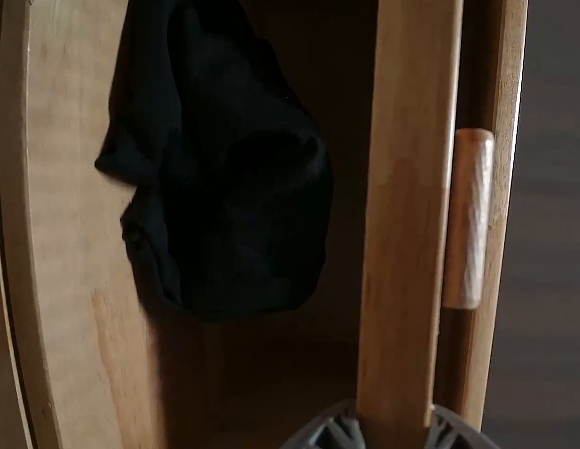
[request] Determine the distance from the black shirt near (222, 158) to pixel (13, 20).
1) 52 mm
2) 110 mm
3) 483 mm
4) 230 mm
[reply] 2
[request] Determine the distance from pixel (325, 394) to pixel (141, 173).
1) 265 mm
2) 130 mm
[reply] 1
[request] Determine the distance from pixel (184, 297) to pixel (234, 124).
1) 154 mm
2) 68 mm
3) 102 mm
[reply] 3
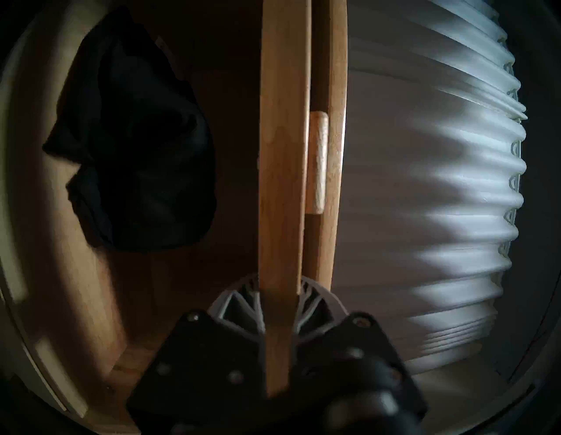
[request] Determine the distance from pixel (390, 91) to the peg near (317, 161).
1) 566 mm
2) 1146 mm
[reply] 2
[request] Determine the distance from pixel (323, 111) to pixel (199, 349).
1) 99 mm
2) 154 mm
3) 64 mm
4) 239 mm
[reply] 2
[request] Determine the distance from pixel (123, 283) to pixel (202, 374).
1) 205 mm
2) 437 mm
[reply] 1
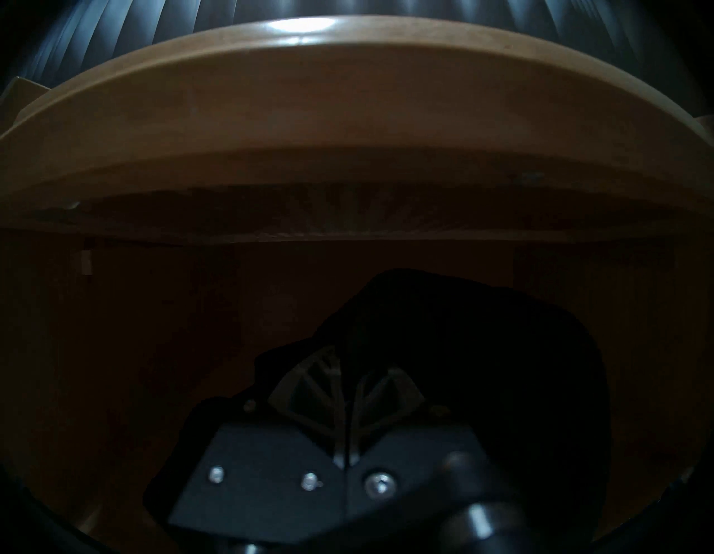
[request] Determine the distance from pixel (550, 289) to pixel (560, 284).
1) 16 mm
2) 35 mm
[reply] 1
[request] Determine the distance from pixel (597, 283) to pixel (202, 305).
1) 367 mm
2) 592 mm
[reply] 1
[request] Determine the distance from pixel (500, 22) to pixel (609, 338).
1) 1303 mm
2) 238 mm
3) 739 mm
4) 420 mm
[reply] 1
